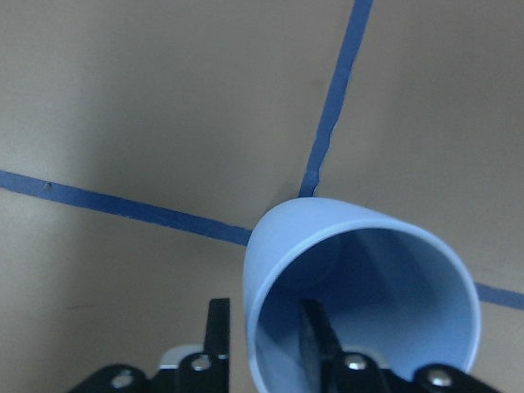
sideways alignment to the pale blue plastic cup: Right 6.3 centimeters
sensor-to-pale blue plastic cup distance: 19.6 centimeters
